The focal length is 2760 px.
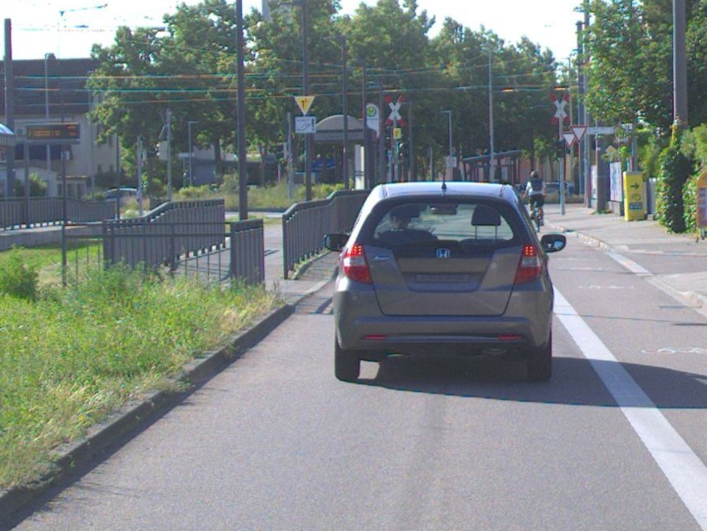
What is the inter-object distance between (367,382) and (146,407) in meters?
3.34

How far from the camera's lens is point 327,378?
68.9ft

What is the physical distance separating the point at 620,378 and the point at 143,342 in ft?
12.0

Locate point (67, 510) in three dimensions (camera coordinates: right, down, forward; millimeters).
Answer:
(-1334, 1134, 12978)

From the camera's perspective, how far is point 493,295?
1994 centimetres

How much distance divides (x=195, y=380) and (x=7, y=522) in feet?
23.3

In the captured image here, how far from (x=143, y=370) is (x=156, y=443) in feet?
12.8

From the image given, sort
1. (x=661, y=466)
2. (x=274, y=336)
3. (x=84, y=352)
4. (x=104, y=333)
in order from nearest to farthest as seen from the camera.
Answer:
(x=661, y=466)
(x=84, y=352)
(x=104, y=333)
(x=274, y=336)

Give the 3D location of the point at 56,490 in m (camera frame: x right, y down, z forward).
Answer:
(-1.43, 1.08, 13.43)

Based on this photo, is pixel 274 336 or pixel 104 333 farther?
pixel 274 336

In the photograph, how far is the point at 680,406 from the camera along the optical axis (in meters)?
18.8

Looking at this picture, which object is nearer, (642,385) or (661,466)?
(661,466)

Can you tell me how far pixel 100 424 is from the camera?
15872 millimetres

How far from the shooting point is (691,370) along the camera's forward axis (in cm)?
2210

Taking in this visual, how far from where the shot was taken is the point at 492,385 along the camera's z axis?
66.6 feet

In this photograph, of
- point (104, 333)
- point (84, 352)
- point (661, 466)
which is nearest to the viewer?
point (661, 466)

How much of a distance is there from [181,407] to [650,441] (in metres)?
3.51

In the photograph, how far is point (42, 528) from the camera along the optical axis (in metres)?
12.3

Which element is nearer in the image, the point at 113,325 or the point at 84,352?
the point at 84,352

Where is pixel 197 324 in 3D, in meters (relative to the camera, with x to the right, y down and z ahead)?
(-1.28, 0.48, 22.76)

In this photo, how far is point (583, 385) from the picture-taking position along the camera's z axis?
2031 cm

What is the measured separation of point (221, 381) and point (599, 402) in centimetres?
312

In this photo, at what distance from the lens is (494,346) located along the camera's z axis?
2007 cm
